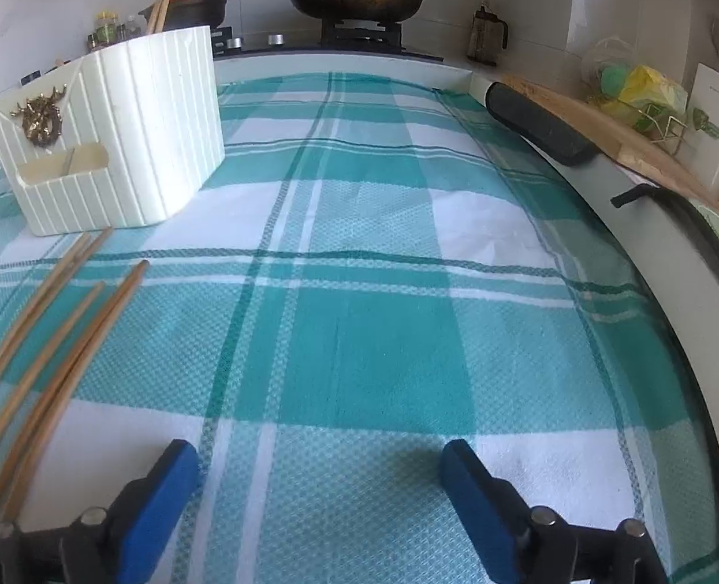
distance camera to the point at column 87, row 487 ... 8.6 cm
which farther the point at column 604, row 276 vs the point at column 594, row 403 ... The point at column 604, row 276
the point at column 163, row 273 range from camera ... 17.0 cm
